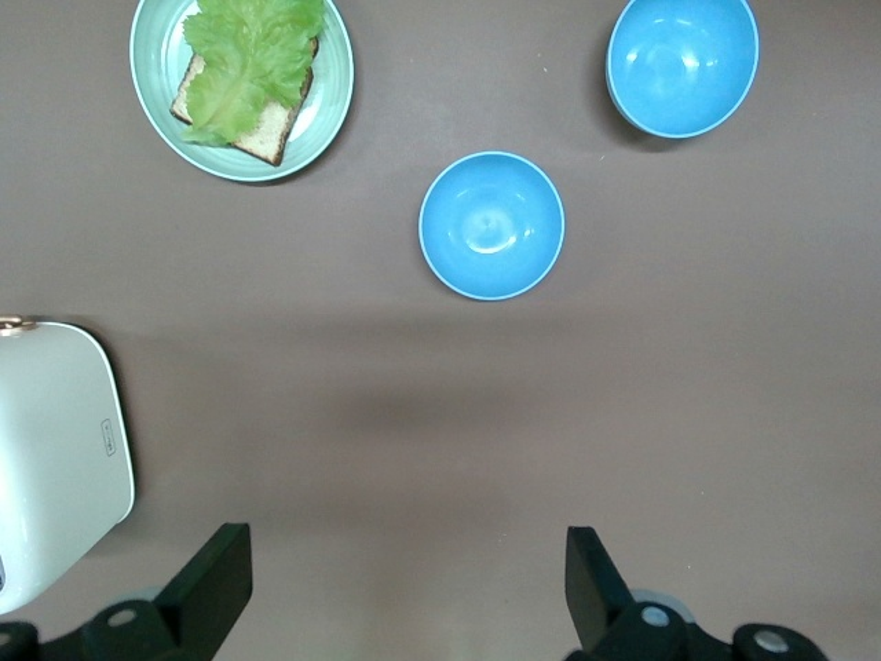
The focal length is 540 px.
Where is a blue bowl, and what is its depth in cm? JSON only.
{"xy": [683, 55], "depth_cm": 50.7}
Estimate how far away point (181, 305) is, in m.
0.551
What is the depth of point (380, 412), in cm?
58.4
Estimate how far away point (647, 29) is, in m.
0.498
